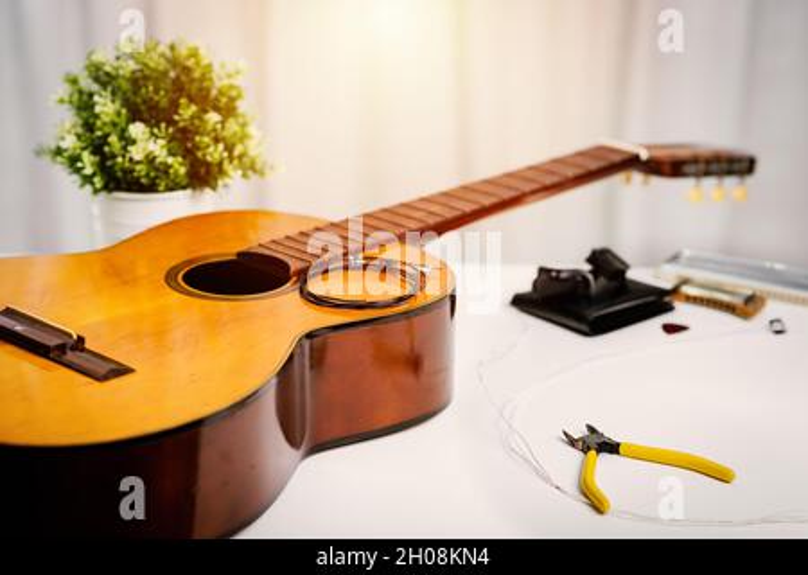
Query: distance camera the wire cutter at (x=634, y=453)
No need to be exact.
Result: Around 91 centimeters
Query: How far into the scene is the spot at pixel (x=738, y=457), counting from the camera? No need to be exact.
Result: Around 91 centimeters
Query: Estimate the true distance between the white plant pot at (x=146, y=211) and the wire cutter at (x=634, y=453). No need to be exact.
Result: Around 49 centimeters
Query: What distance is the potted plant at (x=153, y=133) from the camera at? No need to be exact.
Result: Around 111 centimeters
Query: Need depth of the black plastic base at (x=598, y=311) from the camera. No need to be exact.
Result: Around 109 centimeters
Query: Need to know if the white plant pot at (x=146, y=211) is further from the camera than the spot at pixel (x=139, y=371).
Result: Yes
